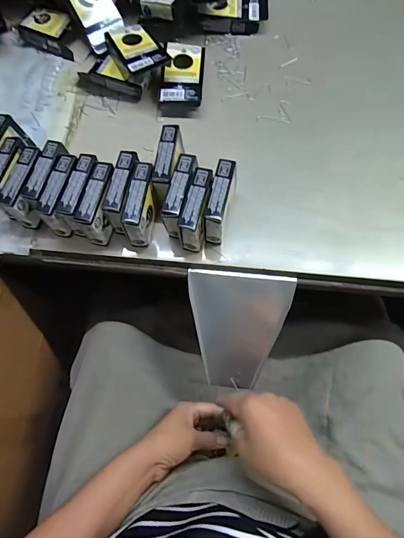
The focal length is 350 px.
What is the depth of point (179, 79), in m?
0.447
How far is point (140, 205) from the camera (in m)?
0.368
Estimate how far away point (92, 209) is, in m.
0.369
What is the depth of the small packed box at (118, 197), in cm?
38.3
